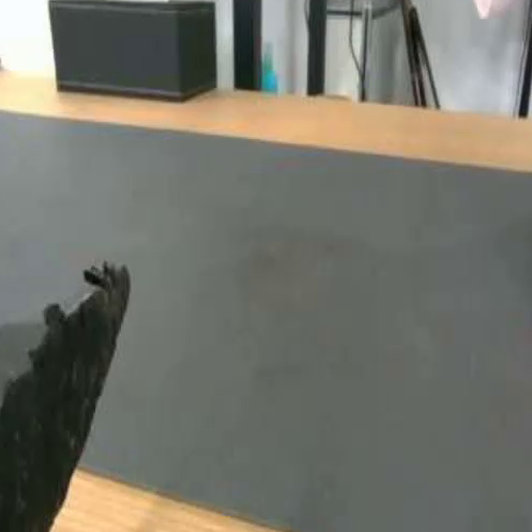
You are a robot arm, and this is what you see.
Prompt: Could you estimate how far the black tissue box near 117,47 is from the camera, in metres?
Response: The camera is 0.722 metres from the black tissue box near 117,47.

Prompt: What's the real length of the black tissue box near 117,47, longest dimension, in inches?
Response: 9.1 inches or so.

